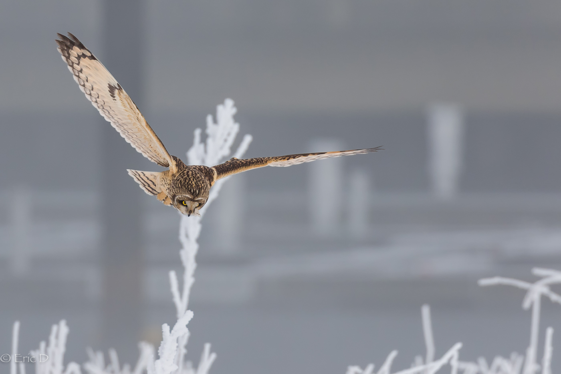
Camera-to-frost-covered branch at (192, 225) range?
1.76 m
